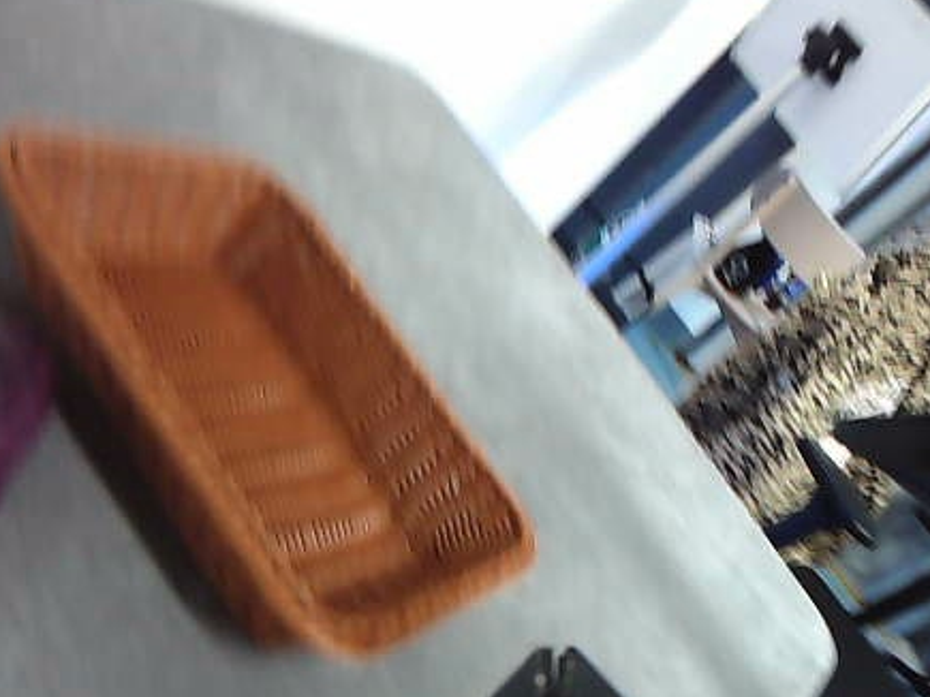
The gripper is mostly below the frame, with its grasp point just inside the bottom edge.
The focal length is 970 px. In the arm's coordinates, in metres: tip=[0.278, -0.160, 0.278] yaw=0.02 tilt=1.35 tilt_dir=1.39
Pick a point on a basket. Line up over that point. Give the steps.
Basket: pixel (251, 388)
Spot straight below the gripper: below the image
Offset right in the image: about -0.006 m
Offset up in the image: about 0.366 m
Image right, in the arm's axes = (cos(yaw), sin(yaw)) = (cos(0.02), sin(0.02)) = (1.000, 0.020)
Image up, in the arm's axes = (-sin(yaw), cos(yaw)) = (-0.020, 1.000)
Move = offset right * image right + offset up * image up = -0.006 * (1.000, 0.020) + 0.366 * (-0.020, 1.000) = (-0.013, 0.366) m
New position = tip + move = (0.278, -0.160) + (-0.013, 0.366) = (0.265, 0.206) m
Distance to move = sqrt((-0.013)^2 + 0.366^2) = 0.366 m
Already lined up (within 0.02 m)? 0.366 >= 0.02, so no
